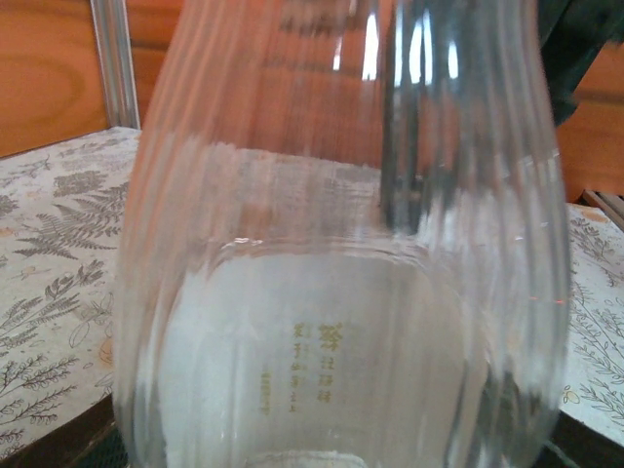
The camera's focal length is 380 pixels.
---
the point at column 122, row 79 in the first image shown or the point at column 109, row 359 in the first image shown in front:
the point at column 109, row 359 in the first image shown
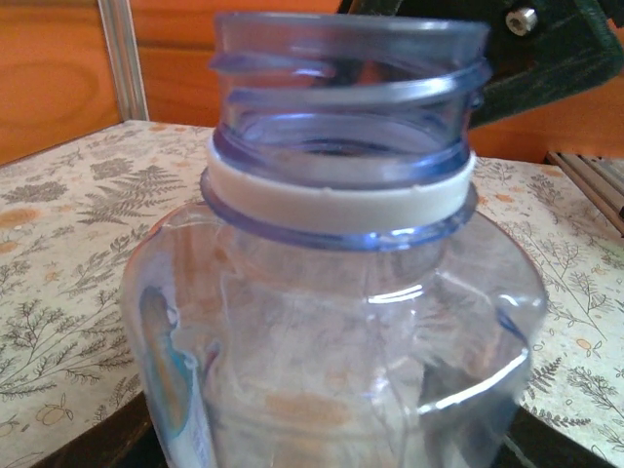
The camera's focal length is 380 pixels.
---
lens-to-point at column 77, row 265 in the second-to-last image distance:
27.6 cm
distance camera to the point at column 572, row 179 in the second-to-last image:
52.1 cm
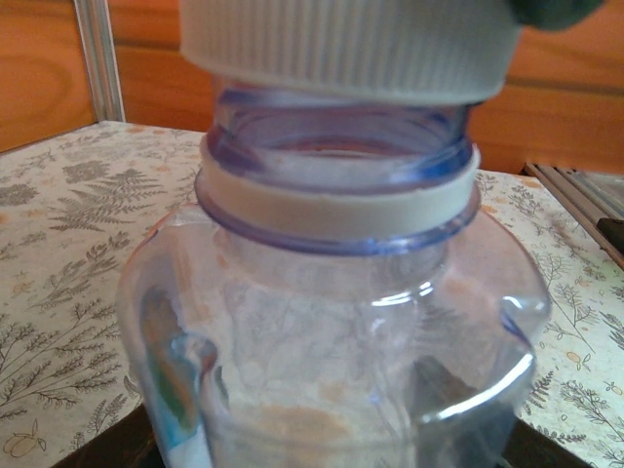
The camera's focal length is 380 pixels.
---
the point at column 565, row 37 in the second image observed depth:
8.6 cm
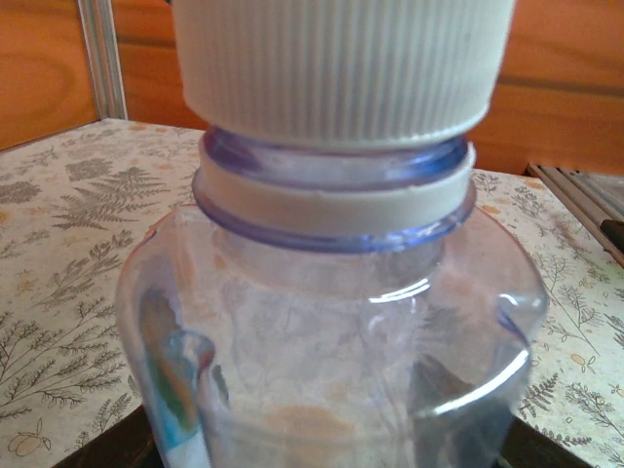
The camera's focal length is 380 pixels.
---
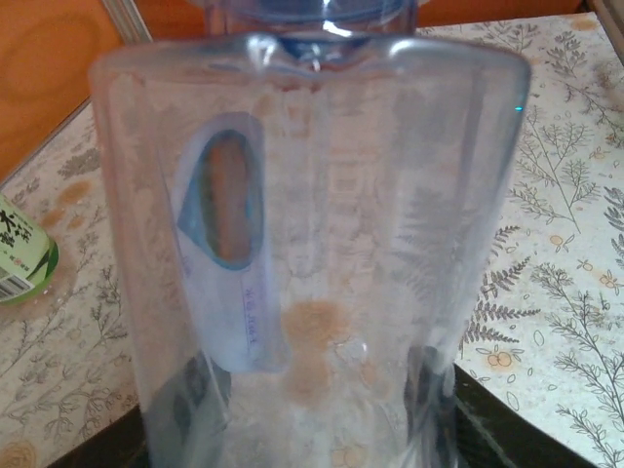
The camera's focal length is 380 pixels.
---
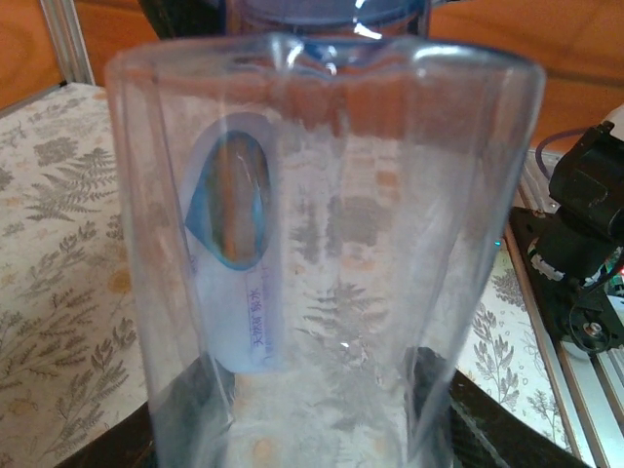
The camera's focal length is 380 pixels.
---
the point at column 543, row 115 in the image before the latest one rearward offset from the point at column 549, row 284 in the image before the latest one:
11.2 cm
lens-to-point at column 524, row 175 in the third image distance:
61.8 cm
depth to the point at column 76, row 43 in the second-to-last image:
61.6 cm
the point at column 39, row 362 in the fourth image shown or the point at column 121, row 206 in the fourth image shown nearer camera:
the point at column 39, row 362 in the fourth image shown
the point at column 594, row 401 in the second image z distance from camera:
21.0 cm
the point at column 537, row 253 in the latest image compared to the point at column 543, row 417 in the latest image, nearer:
the point at column 543, row 417 in the latest image
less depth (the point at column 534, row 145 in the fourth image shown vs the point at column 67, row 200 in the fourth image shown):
the point at column 67, row 200 in the fourth image shown
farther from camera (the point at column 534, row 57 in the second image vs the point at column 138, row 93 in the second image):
the point at column 138, row 93 in the second image
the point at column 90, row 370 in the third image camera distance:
21.0 cm
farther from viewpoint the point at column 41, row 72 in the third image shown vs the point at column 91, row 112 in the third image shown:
the point at column 91, row 112 in the third image shown
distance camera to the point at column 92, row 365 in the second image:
21.7 cm
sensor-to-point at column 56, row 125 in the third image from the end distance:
60.0 cm
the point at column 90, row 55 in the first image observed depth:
58.4 cm
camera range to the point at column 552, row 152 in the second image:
59.4 cm
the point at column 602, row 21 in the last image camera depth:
52.8 cm
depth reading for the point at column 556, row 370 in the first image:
22.7 cm
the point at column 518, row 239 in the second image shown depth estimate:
36.3 cm
